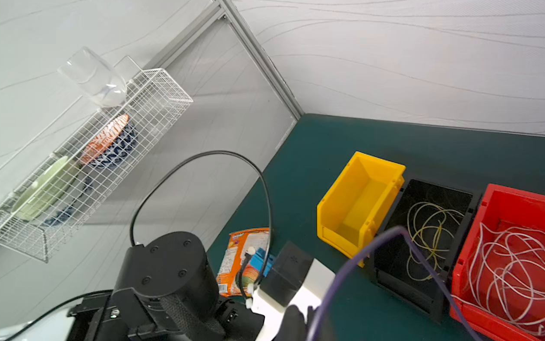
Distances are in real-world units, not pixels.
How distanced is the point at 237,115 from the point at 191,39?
223mm

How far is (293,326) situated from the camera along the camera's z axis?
0.272 feet

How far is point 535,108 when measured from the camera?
47.7 cm

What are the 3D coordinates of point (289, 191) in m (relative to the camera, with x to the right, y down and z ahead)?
(0.051, 0.051, 0.783)

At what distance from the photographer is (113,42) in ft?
2.150

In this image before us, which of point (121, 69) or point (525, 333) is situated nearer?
point (525, 333)

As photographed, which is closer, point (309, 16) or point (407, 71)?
point (407, 71)

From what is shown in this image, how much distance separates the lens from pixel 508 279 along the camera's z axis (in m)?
0.388

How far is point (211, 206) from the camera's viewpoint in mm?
869

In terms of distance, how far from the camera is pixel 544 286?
0.360m

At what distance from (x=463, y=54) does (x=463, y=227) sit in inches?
12.04

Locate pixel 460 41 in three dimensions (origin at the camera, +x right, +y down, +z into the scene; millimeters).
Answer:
(340, -218, 486)

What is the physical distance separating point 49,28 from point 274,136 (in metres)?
0.579

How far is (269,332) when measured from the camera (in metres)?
0.265

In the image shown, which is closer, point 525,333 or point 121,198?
point 525,333

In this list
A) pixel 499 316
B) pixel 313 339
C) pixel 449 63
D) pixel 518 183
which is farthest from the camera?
pixel 449 63

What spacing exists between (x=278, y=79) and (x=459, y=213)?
0.625 meters

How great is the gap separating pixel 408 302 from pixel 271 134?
61.9 cm

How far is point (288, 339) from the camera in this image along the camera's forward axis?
7.7 centimetres

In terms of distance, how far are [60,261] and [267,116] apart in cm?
60.5

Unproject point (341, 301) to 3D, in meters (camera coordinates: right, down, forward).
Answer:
(0.128, 0.218, 0.520)

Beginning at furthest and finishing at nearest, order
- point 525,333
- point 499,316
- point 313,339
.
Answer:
point 499,316, point 525,333, point 313,339

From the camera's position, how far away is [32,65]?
0.592m
